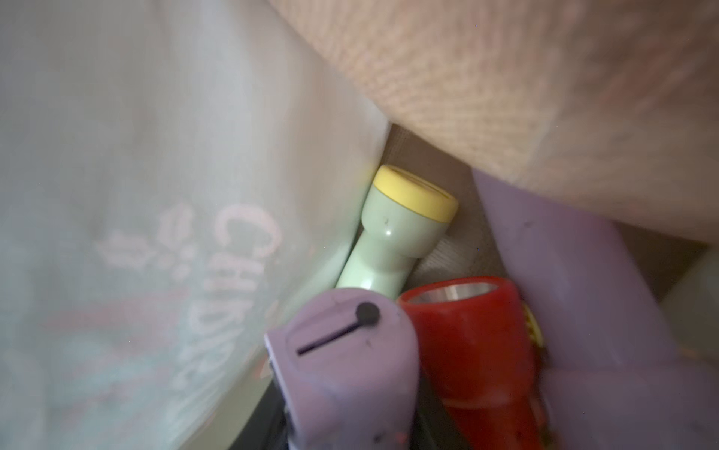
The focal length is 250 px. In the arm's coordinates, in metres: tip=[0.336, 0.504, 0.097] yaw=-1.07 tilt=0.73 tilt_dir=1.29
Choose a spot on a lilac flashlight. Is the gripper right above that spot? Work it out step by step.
Lilac flashlight: at (342, 350)
Where the gripper would land: (350, 368)
Error right in the image ≈ 0.016 m (as if seen from straight overhead; perspective puts the point's pixel left of the landing spot)
Error up in the image ≈ 0.022 m
Image right, in the arm's axes = (cos(yaw), sin(yaw)) = (cos(-1.07), sin(-1.07)) = (0.480, -0.877)
Image up, in the arm's axes = (-sin(yaw), cos(yaw)) = (0.877, 0.480)
Move = error right × image right + error up × image up = 0.016 × (0.480, -0.877) + 0.022 × (0.877, 0.480) = (0.027, -0.003) m
New position = tip + move = (0.336, 0.504) + (0.027, -0.003) = (0.363, 0.501) m
Length of the move = √(0.027² + (-0.003)²) = 0.027 m
Lined up (within 0.02 m)? 0.027 ≥ 0.02, so no
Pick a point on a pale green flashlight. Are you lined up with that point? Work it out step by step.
Pale green flashlight: at (393, 238)
Where the gripper would land: (350, 368)
Error right in the image ≈ 0.000 m
Error up in the image ≈ 0.046 m
Image right, in the arm's axes = (cos(yaw), sin(yaw)) = (cos(-1.07), sin(-1.07)) = (0.480, -0.877)
Image up, in the arm's axes = (-sin(yaw), cos(yaw)) = (0.877, 0.480)
Move = error right × image right + error up × image up = 0.000 × (0.480, -0.877) + 0.046 × (0.877, 0.480) = (0.040, 0.022) m
New position = tip + move = (0.336, 0.504) + (0.040, 0.022) = (0.376, 0.526) m
Length of the move = √(0.040² + 0.022²) = 0.046 m
Lined up (within 0.02 m)? 0.046 ≥ 0.02, so no
